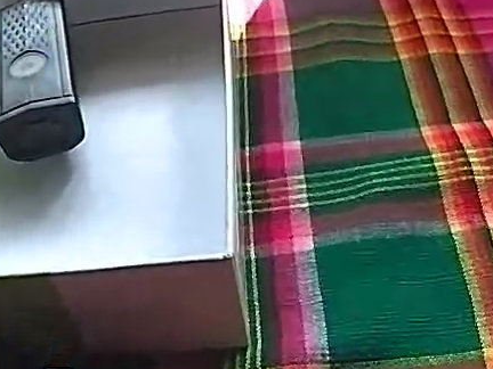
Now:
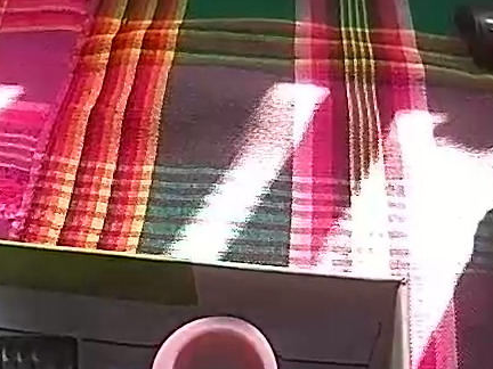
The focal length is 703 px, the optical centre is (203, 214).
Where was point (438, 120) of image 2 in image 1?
out of view
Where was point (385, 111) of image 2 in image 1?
out of view
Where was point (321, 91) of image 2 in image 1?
out of view
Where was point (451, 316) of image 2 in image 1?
out of view
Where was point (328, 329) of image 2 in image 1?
out of view
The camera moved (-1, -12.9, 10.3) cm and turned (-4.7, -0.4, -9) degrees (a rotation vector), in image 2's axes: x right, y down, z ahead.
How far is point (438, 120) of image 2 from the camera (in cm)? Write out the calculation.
Match in image 1: out of view, so can't triangulate
Estimated depth ≈ 19.1 cm
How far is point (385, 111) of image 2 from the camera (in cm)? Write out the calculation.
Match in image 1: out of view, so can't triangulate
Estimated depth ≈ 19.4 cm
